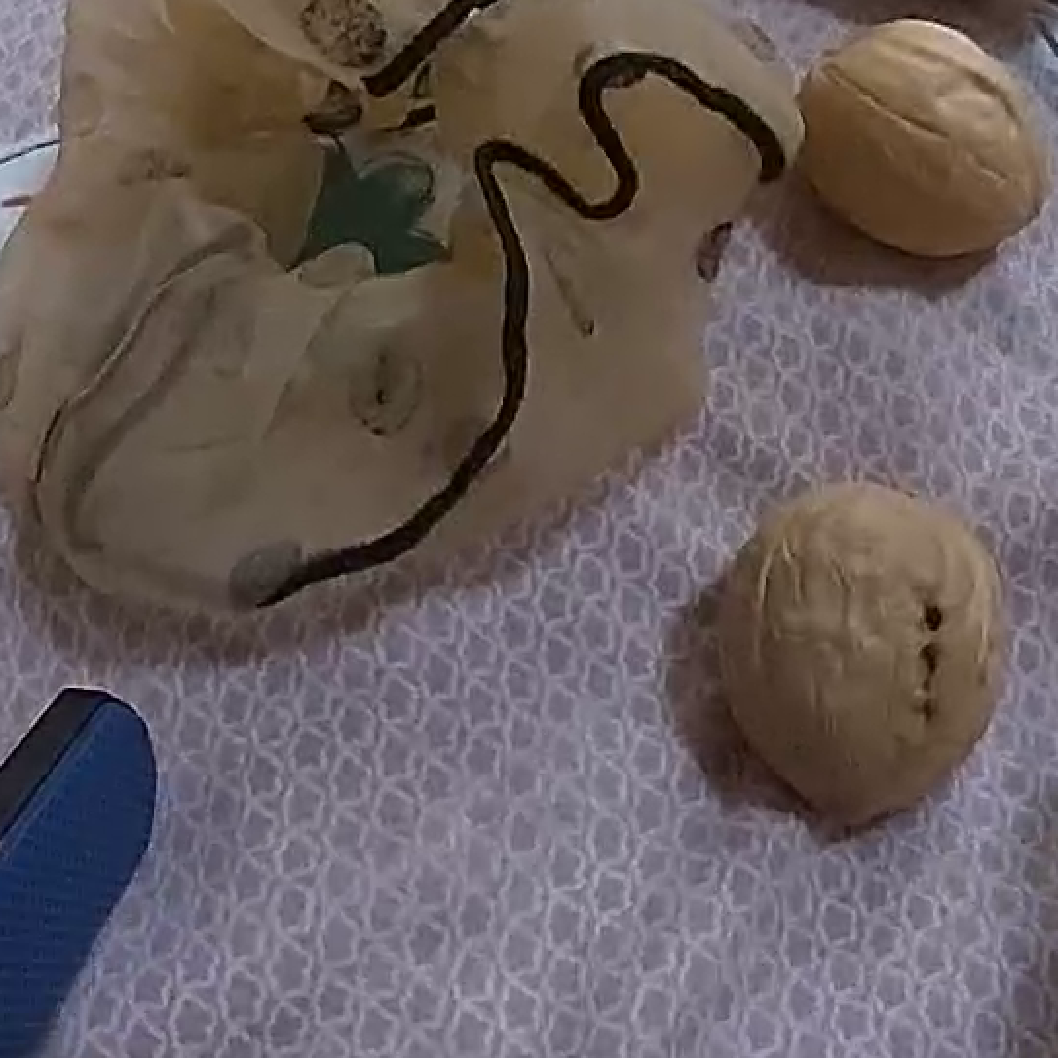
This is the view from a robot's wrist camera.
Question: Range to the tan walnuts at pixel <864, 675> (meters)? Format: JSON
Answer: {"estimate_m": 0.109}

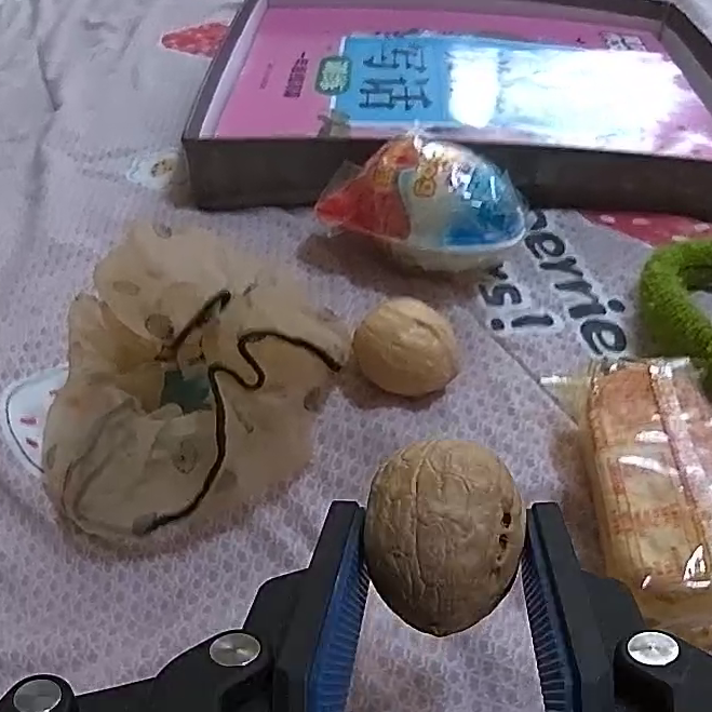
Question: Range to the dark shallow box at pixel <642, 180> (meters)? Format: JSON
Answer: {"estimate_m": 0.293}

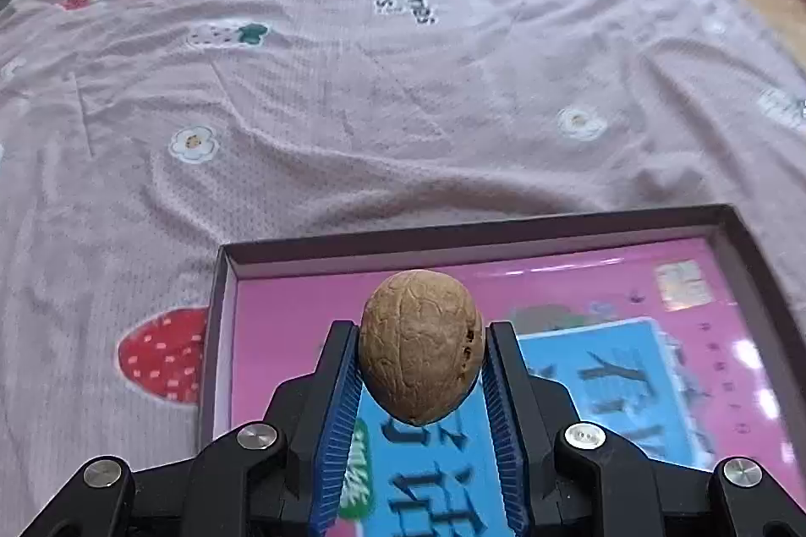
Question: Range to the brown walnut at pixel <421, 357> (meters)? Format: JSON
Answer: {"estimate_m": 0.101}

